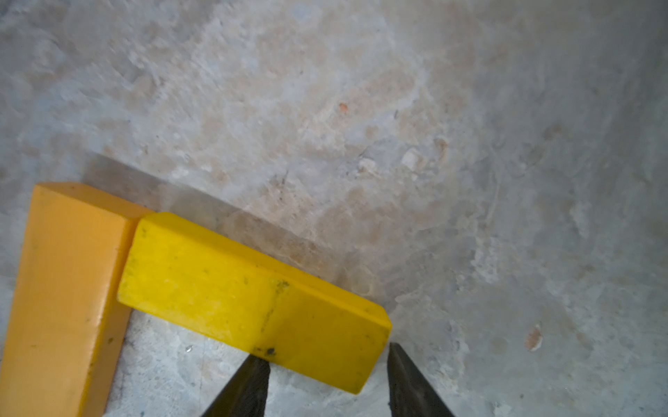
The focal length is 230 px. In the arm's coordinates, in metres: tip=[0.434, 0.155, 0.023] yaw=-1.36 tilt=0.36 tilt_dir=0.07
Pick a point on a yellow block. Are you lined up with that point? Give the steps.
Yellow block: pixel (252, 289)
Where the gripper would land: (325, 354)
Offset right in the picture ≈ -0.025 m
Offset up in the picture ≈ 0.031 m
Picture right, in the arm's axes = (cos(yaw), sin(yaw)) = (cos(-1.36), sin(-1.36)) = (0.209, -0.978)
Picture up, in the arm's axes = (-sin(yaw), cos(yaw)) = (0.978, 0.209)
Move = offset right × picture right + offset up × picture up = -0.025 × (0.209, -0.978) + 0.031 × (0.978, 0.209) = (0.025, 0.031) m
New position = tip + move = (0.434, 0.155) + (0.025, 0.031) = (0.459, 0.186) m
Distance to move = √(0.025² + 0.031²) = 0.040 m
Lined up (within 0.02 m)? 0.040 ≥ 0.02, so no
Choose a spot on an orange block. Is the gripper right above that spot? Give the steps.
Orange block: pixel (68, 289)
Where the gripper would land: (325, 354)
Offset right in the picture ≈ -0.087 m
Offset up in the picture ≈ 0.031 m
Picture right, in the arm's axes = (cos(yaw), sin(yaw)) = (cos(-1.36), sin(-1.36)) = (0.209, -0.978)
Picture up, in the arm's axes = (-sin(yaw), cos(yaw)) = (0.978, 0.209)
Move = offset right × picture right + offset up × picture up = -0.087 × (0.209, -0.978) + 0.031 × (0.978, 0.209) = (0.012, 0.092) m
New position = tip + move = (0.434, 0.155) + (0.012, 0.092) = (0.446, 0.247) m
Distance to move = √(0.012² + 0.092²) = 0.093 m
Lined up (within 0.02 m)? 0.093 ≥ 0.02, so no
